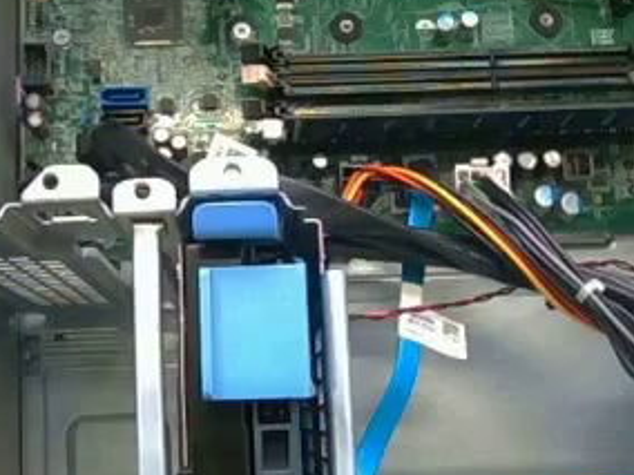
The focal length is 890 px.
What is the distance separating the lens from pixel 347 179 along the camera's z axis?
300 mm

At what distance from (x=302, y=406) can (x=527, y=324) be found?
18.2cm

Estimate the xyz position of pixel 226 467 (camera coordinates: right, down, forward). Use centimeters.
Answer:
(-1.8, 4.5, 17.0)

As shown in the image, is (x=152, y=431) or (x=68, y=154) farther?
(x=68, y=154)

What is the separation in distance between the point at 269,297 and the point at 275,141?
14.4cm

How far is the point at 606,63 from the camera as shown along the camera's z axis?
334 millimetres

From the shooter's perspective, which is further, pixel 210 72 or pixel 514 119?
pixel 210 72

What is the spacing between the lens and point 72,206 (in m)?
0.176

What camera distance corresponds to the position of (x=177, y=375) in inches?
6.87

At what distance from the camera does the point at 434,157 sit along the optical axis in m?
0.318

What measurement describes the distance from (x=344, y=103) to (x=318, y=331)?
156 mm

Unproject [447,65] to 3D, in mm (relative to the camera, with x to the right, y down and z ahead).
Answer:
(46, -61, 327)

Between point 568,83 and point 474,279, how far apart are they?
9.3cm

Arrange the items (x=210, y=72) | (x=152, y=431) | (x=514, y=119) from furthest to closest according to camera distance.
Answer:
(x=210, y=72) > (x=514, y=119) > (x=152, y=431)

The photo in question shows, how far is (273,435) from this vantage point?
17.2 centimetres

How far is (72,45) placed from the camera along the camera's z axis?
32.5 centimetres

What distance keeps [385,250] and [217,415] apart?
10.6cm

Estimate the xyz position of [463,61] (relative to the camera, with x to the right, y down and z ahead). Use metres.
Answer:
(0.052, -0.063, 0.328)

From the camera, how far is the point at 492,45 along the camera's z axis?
338 mm

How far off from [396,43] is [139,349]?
19.9cm

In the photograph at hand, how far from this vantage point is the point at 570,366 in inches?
13.22

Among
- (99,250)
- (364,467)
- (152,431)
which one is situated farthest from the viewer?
(364,467)

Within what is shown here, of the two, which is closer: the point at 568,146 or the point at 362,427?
the point at 362,427
